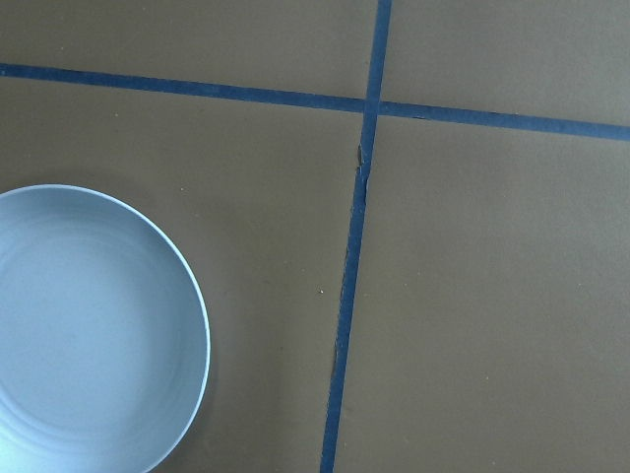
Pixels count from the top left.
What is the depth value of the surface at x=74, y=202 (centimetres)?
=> about 32.6cm
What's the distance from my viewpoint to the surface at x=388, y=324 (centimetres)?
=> about 33.8cm
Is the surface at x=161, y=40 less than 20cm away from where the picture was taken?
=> no
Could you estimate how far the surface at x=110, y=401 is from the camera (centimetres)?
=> about 34.2cm
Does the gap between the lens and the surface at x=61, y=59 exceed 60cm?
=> no
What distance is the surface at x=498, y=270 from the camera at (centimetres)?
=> about 33.1cm
